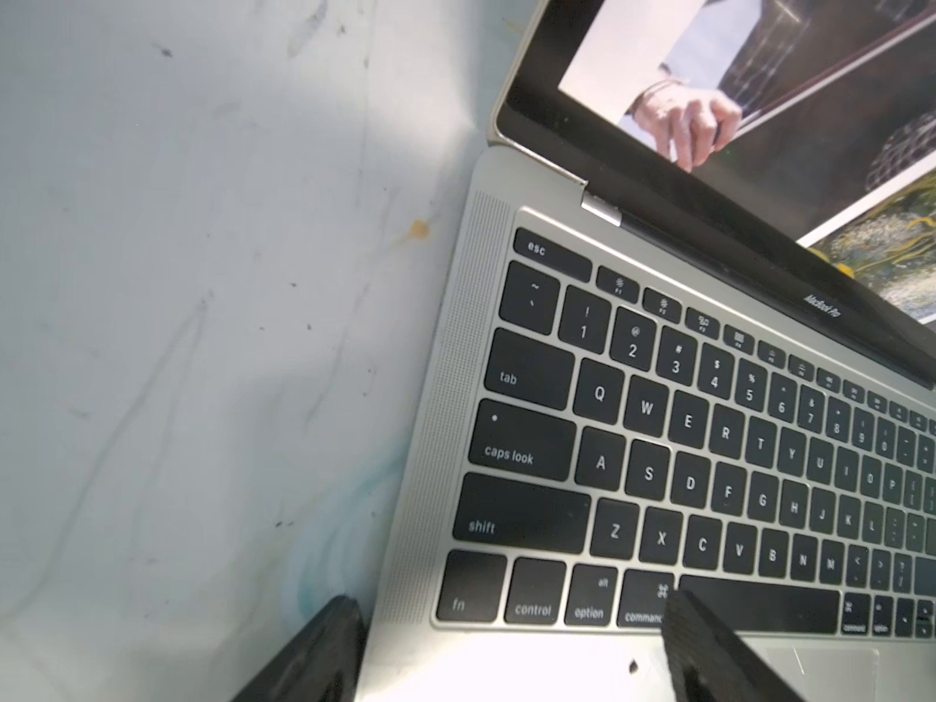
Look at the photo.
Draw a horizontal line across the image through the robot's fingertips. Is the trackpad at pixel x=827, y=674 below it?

Yes.

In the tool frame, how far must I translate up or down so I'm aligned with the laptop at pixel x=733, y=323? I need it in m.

0.038 m up.

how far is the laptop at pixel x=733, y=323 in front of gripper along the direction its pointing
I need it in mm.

76 mm.

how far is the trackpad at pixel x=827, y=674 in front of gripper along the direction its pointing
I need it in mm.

29 mm.

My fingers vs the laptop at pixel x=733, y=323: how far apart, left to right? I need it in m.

0.082 m to the right.

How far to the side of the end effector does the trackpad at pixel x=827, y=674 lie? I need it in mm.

128 mm to the right.

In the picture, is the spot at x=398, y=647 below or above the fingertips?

Below.

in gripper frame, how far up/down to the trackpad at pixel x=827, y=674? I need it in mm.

84 mm down.

